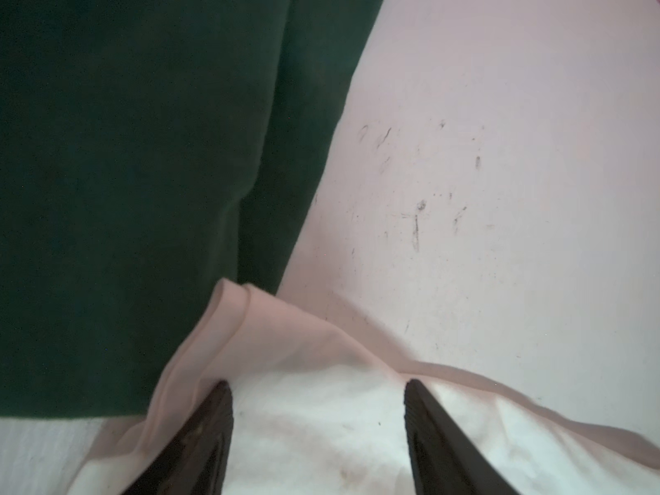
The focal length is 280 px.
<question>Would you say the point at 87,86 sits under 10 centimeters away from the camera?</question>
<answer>yes</answer>
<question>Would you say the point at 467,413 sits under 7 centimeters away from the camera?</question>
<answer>no</answer>
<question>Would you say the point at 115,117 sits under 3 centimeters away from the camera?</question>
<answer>no</answer>
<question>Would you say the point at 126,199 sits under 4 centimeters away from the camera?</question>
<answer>no</answer>
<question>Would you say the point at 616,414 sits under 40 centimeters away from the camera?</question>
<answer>yes</answer>
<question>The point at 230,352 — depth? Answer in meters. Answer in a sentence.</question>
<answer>From the viewpoint of this photo, the point at 230,352 is 0.088 meters away.</answer>
